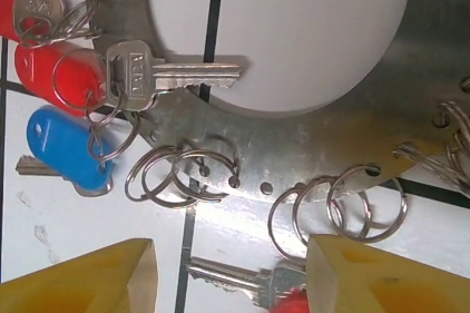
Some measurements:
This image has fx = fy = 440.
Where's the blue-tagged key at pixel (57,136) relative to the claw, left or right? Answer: Left, I think.
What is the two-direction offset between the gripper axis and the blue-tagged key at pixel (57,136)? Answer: It's 69 mm left and 22 mm down in the gripper's frame.
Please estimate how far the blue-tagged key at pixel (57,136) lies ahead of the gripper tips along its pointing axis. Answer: That'd be 84 mm.
